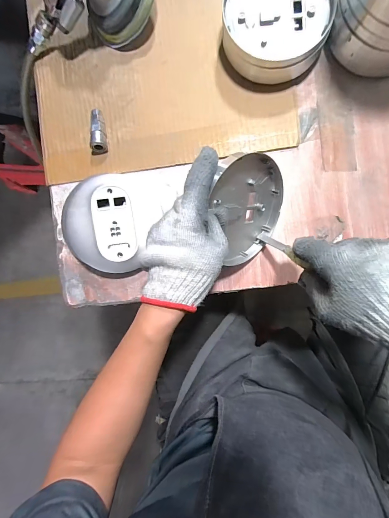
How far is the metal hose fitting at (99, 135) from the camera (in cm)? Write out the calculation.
Endpoints: (98, 109), (98, 155)
True span ≈ 6.8 cm
Apparent span = 155 - 109 = 46 px
Focal length ≈ 280 px
Distance from the camera = focal length * true span / apparent span = 280 * 6.8 / 46 = 41.4 cm
